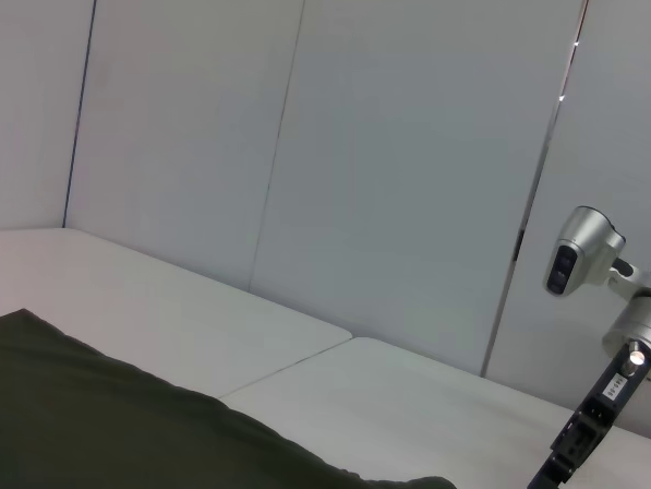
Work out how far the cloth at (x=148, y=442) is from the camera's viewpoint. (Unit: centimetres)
50.1 centimetres
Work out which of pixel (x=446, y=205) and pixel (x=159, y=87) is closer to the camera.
pixel (x=446, y=205)
